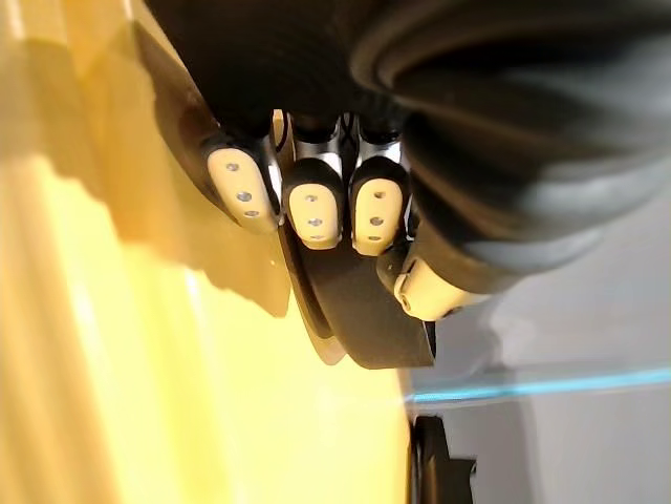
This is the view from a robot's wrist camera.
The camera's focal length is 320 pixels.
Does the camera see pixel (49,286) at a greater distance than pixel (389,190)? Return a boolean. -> False
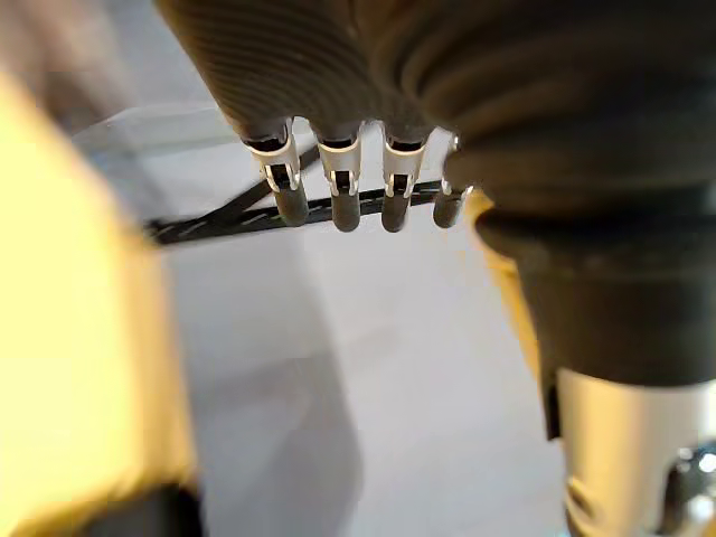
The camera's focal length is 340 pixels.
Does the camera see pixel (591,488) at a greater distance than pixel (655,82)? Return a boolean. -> True
